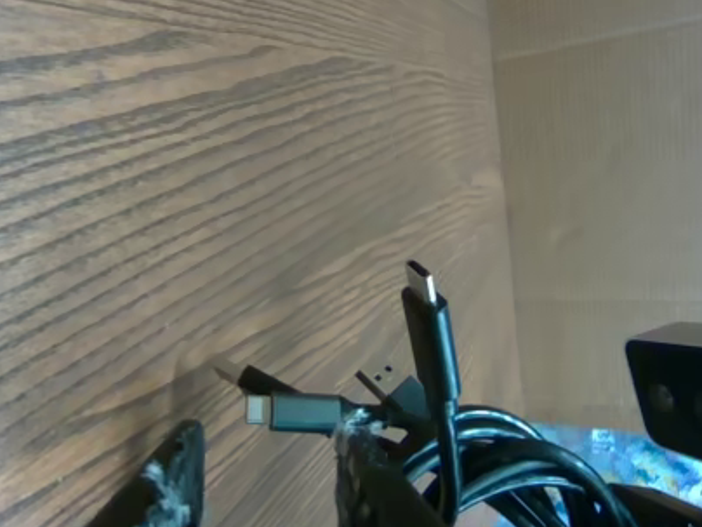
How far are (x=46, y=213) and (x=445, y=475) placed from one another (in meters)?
0.13

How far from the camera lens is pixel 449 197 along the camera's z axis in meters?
0.59

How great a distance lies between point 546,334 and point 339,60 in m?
0.72

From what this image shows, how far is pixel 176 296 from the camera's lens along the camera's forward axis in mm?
203

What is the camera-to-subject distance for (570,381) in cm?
95.3

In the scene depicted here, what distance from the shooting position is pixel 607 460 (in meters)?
0.97

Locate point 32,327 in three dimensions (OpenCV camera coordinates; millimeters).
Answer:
(-89, 18, 147)

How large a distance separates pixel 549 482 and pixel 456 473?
3.8 centimetres

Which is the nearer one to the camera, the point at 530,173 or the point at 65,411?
the point at 65,411

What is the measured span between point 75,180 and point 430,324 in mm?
114

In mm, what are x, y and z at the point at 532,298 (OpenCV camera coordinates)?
(283, 54, 940)

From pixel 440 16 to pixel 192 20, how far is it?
440mm

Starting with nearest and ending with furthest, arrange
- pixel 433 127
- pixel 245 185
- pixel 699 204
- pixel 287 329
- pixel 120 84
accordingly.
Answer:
pixel 120 84
pixel 245 185
pixel 287 329
pixel 433 127
pixel 699 204

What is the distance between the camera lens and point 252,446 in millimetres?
246

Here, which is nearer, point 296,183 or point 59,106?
point 59,106

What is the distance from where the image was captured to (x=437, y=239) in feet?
1.78

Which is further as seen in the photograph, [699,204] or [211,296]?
[699,204]

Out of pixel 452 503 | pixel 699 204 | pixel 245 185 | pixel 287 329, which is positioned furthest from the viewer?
pixel 699 204

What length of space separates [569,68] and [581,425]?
557 millimetres

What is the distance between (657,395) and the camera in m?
0.21

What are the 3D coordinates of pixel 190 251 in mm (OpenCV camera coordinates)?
(-62, -5, 211)

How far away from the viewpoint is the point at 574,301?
3.012 ft

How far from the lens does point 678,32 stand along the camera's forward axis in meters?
0.79
